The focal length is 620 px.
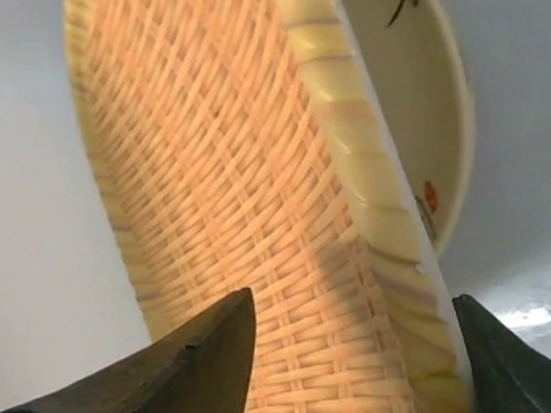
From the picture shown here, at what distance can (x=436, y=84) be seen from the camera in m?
0.197

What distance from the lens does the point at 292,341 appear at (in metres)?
0.160

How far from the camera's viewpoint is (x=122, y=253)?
27.2cm

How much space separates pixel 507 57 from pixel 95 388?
158 millimetres

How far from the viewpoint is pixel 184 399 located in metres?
0.102

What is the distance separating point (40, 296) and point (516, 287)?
18.1 cm

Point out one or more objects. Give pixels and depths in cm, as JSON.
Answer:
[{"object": "small cream plate", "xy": [429, 62], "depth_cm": 19.7}, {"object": "orange woven-pattern plate", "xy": [247, 173], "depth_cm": 16.7}]

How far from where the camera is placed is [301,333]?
0.155 metres

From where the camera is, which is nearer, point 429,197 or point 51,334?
point 429,197

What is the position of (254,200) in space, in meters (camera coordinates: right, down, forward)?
(-0.005, -0.002, 0.167)

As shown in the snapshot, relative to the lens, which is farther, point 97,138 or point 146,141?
point 97,138

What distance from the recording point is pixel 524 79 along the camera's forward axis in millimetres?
190

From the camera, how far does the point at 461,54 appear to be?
20.0cm

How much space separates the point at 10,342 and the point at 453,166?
17.3 cm

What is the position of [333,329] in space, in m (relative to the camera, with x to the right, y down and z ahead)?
(0.013, 0.028, 0.142)

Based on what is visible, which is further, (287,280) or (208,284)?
(208,284)

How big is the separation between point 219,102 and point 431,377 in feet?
0.320

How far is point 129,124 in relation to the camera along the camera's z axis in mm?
226
